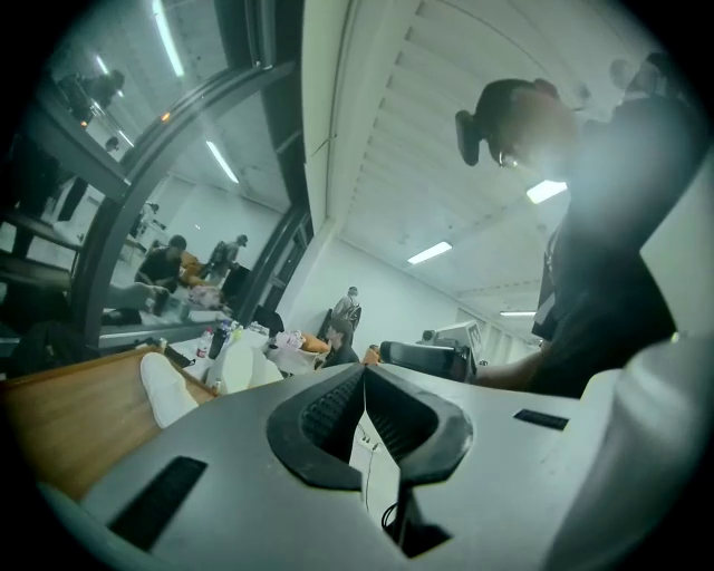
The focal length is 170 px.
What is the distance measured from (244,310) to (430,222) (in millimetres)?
2896

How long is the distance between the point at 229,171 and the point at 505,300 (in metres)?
6.82

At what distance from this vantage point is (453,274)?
139.84 inches

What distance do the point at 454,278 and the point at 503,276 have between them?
112.4 centimetres

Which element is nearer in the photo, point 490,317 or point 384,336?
point 384,336

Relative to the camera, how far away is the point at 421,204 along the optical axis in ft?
7.26

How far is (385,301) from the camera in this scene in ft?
13.47

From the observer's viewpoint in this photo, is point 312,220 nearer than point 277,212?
Yes

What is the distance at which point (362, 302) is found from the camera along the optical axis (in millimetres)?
3969

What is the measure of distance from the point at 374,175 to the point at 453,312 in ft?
13.90

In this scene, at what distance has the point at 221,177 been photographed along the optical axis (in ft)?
11.01

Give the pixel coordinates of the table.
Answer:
(61, 435)

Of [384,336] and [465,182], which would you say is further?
[384,336]

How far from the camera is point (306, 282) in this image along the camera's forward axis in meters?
2.96

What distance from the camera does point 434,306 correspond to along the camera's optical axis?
4.40 meters

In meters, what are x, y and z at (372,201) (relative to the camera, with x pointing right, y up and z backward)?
(0.200, 1.354, -2.591)

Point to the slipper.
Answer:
[165, 388]

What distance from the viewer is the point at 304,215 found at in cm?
209.1

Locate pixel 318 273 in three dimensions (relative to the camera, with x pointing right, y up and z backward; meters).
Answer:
(-0.962, 0.229, -3.842)
